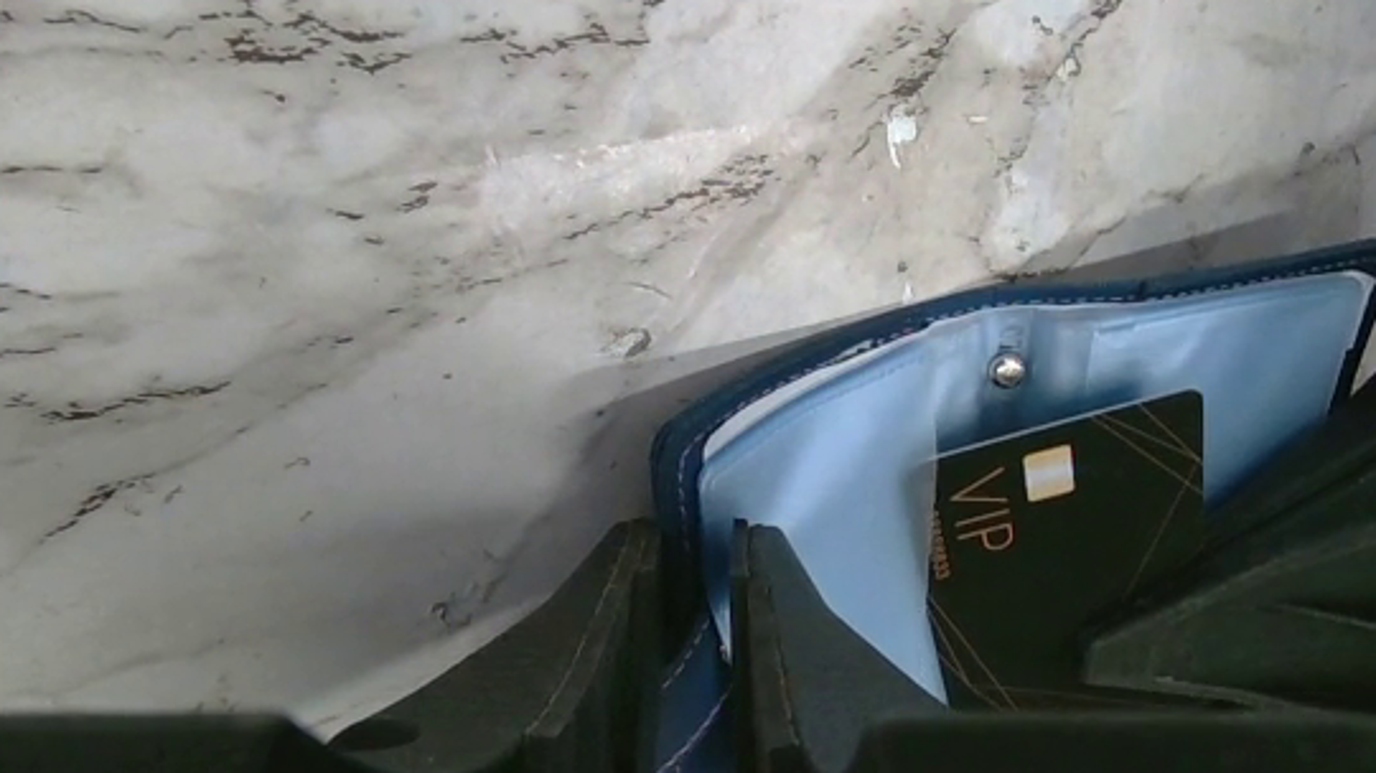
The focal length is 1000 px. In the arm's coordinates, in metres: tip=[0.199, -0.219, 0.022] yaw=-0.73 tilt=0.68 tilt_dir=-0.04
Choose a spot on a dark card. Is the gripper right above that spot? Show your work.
Dark card: at (1066, 537)
Going straight down, the gripper lands at: (698, 548)
Error right in the picture ≈ 0.075 m
Error up in the picture ≈ -0.020 m
Picture right, in the arm's axes = (cos(yaw), sin(yaw)) = (cos(-0.73), sin(-0.73)) = (0.745, -0.667)
Picture up, in the arm's axes = (-sin(yaw), cos(yaw)) = (0.667, 0.745)
Move = error right × picture right + error up × picture up = 0.075 × (0.745, -0.667) + (-0.020) × (0.667, 0.745) = (0.043, -0.065) m
New position = tip + move = (0.199, -0.219) + (0.043, -0.065) = (0.242, -0.284) m
Length of the move = √(0.043² + (-0.065)²) = 0.078 m
Lined up (within 0.02 m)? 0.078 ≥ 0.02, so no
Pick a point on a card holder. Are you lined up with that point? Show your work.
Card holder: at (838, 461)
Going straight down, the gripper lands at: (698, 548)
Error right in the picture ≈ 0.027 m
Error up in the picture ≈ 0.006 m
Picture right, in the arm's axes = (cos(yaw), sin(yaw)) = (cos(-0.73), sin(-0.73)) = (0.745, -0.667)
Picture up, in the arm's axes = (-sin(yaw), cos(yaw)) = (0.667, 0.745)
Move = error right × picture right + error up × picture up = 0.027 × (0.745, -0.667) + 0.006 × (0.667, 0.745) = (0.024, -0.014) m
New position = tip + move = (0.199, -0.219) + (0.024, -0.014) = (0.223, -0.233) m
Length of the move = √(0.024² + (-0.014)²) = 0.028 m
Lined up (within 0.02 m)? 0.028 ≥ 0.02, so no
